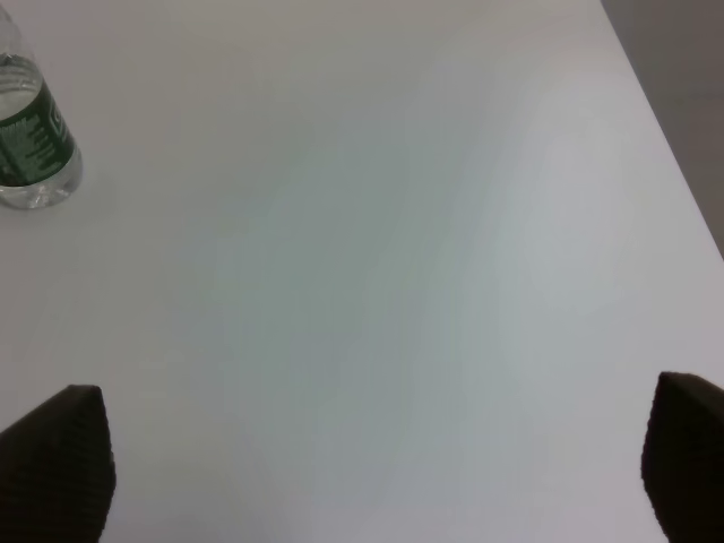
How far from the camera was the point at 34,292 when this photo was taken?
1.283 feet

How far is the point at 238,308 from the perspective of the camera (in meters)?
0.386

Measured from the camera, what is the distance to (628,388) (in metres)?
0.365

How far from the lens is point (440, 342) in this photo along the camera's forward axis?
377 mm

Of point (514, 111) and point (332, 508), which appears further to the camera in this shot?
point (514, 111)

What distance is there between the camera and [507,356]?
374 millimetres

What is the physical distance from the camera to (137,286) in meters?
0.394

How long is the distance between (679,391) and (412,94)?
0.417 m

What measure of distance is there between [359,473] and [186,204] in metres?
0.205

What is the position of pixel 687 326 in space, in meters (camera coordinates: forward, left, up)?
(0.389, -0.185, -0.029)

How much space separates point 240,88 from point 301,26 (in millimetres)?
87

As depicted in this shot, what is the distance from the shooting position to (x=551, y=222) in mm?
431

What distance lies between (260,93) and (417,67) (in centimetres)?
12.0

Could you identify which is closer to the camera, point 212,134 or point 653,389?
point 653,389

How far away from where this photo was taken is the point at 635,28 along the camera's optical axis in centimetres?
91.1

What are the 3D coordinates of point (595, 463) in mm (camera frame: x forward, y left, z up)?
(340, -117, -93)
